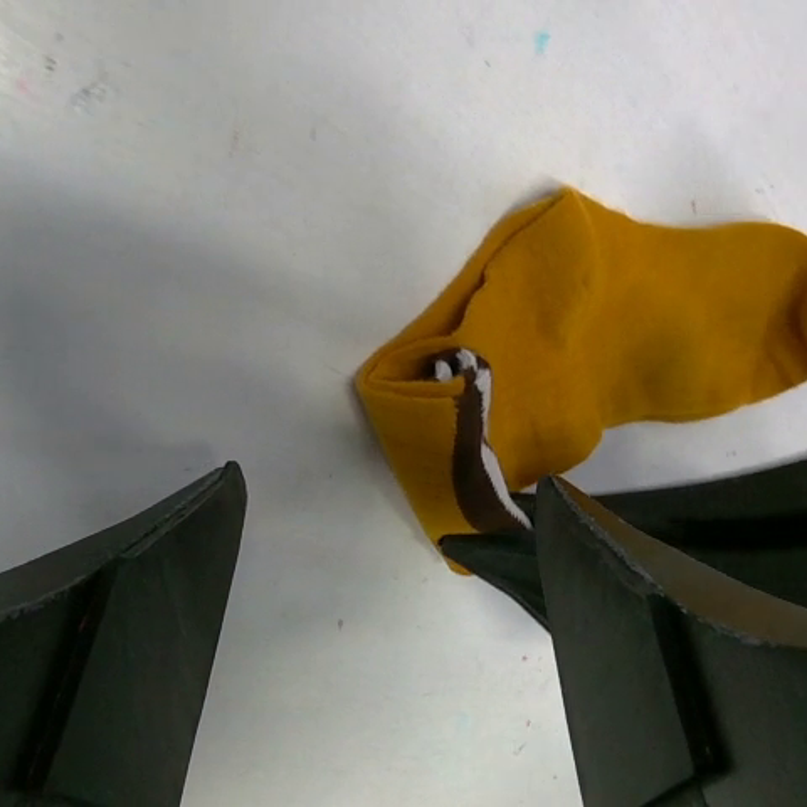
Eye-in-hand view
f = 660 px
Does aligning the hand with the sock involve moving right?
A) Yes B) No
A
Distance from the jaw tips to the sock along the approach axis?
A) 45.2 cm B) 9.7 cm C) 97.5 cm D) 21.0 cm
B
